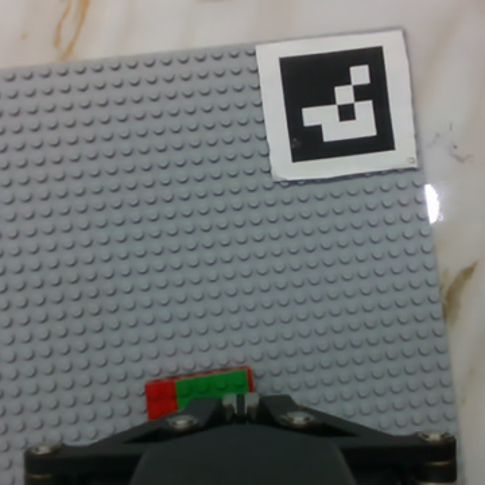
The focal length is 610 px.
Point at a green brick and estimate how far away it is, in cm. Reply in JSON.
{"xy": [201, 383], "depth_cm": 26.9}
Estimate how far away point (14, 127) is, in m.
0.280
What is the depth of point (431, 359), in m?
0.293
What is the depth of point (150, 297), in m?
0.285
